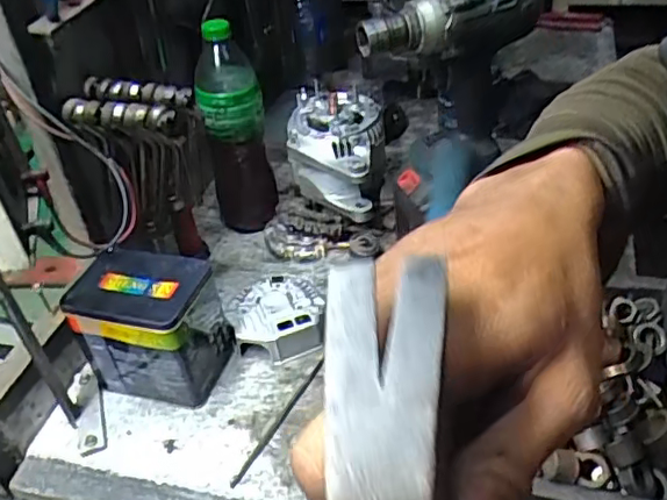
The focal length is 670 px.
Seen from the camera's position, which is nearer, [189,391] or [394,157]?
[189,391]

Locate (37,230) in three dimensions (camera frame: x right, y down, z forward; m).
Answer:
(-0.224, -0.015, 0.509)

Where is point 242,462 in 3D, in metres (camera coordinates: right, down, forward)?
(-0.087, 0.201, 0.638)

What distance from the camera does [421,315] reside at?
0.175m

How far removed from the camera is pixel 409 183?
0.722m

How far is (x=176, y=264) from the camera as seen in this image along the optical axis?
2.217 feet

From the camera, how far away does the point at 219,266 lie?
34.08 inches

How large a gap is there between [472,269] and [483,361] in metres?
0.030

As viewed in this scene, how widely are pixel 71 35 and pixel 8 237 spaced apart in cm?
23.2

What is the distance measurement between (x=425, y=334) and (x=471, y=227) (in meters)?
0.062

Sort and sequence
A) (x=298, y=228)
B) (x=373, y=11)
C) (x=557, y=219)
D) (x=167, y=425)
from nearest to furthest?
(x=557, y=219)
(x=167, y=425)
(x=298, y=228)
(x=373, y=11)

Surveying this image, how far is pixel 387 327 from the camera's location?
0.174 m

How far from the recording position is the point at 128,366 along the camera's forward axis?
694 mm

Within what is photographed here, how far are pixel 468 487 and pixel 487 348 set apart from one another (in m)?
0.039

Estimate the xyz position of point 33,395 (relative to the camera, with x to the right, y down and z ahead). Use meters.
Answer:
(-0.299, 0.145, 0.668)

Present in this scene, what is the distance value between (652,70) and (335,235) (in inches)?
20.71

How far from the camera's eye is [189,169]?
703 millimetres

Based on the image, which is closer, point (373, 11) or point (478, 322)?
point (478, 322)

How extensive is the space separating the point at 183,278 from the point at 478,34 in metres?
0.358

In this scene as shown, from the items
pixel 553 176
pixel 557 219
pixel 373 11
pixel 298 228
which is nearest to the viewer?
pixel 557 219

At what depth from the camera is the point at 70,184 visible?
0.702 meters

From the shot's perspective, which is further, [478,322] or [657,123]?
[657,123]

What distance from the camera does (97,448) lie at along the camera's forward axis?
0.665 m
